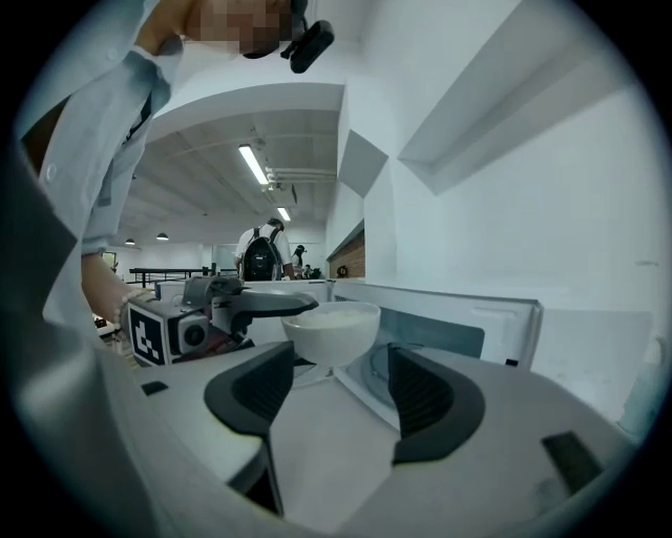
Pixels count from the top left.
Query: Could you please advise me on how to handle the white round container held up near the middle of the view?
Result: Please keep it level and grip it gently but securely, so that it doesn't tip or slip.
Query: Which object has the greater depth, the spot at pixel column 355, row 233 or the spot at pixel column 207, row 337?
Result: The spot at pixel column 355, row 233
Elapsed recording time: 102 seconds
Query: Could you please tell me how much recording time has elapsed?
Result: The elapsed recording time is 102 seconds.
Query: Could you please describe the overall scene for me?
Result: This is a bright indoor space with white walls and long ceiling lights, seen through a round fisheye lens. Someone in a light-coloured shirt is close by on the left, and a white bowl is held near an open appliance door. Other people can be seen farther back in the room.
Query: Tell me the distance between the camera and the spot at pixel column 266, row 156. Roughly is fine.
Result: 239 centimetres
Query: Work out how far the bowl at pixel column 331, row 329 is from the camera's viewpoint. Roughly is fine.
Result: 11 centimetres
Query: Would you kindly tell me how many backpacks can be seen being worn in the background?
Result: There is one backpack, a black one.
Query: What depth does the camera see the spot at pixel column 351, row 225 at? Roughly is fine.
Result: 152 centimetres
